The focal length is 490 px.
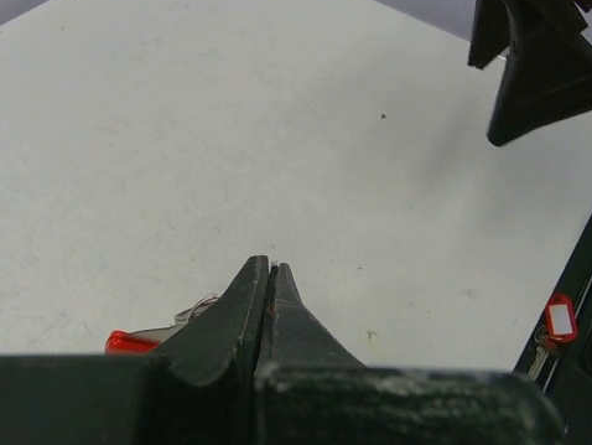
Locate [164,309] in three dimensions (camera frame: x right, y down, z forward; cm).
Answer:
(-11.0, 7.2, 40.5)

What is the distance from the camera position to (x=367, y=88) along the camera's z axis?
0.569 meters

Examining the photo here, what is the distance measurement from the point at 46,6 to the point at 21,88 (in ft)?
0.525

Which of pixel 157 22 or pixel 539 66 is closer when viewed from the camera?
pixel 539 66

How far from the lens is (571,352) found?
0.407 m

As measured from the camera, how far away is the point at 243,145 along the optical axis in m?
0.511

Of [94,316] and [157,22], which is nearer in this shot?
[94,316]

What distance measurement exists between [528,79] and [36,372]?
295 mm

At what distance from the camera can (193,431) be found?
1.97 inches

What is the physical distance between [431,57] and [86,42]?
431 mm

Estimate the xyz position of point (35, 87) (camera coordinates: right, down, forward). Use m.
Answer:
(-0.298, -0.154, 0.543)

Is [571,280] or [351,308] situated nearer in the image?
[351,308]

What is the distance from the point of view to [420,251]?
45.2cm

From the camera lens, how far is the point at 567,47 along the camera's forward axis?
0.817 feet

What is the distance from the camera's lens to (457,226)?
469 mm

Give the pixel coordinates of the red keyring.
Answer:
[131, 342]

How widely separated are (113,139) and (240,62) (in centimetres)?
18.2

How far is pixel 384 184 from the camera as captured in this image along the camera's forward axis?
1.614 ft
